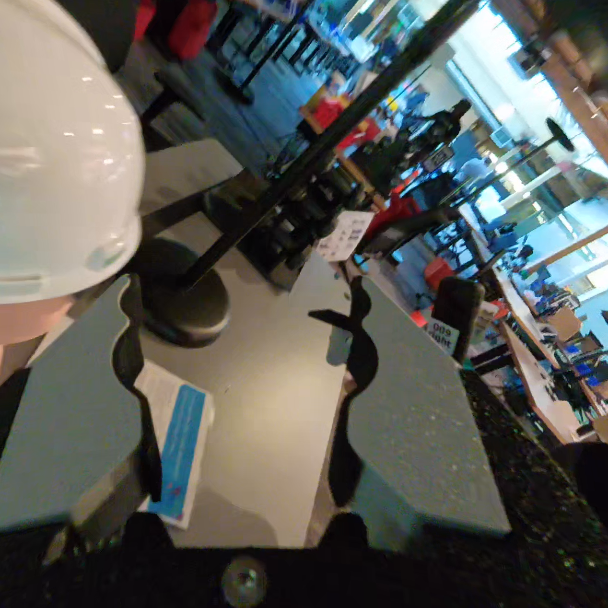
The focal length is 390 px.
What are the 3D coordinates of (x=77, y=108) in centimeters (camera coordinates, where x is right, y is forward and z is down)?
(-13.3, 21.1, -11.4)

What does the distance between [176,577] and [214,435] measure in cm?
61.2

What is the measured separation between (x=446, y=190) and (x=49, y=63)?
164.01 inches

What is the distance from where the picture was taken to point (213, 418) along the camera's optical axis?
24.76 inches

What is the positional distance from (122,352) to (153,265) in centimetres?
63.7

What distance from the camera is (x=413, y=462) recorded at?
0.238ft

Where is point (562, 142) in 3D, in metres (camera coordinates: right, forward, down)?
(2.390, 4.172, -1.520)

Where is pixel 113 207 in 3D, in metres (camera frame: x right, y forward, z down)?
(-0.137, 0.258, -0.067)

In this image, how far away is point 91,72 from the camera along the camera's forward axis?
221mm

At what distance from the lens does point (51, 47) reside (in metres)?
0.194

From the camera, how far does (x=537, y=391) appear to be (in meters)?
3.081

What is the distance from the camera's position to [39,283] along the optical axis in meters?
0.226

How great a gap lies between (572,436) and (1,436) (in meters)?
3.651

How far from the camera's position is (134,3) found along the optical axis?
1.187m

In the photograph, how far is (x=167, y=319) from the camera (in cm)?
63.3

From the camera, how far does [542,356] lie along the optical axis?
4.075 m
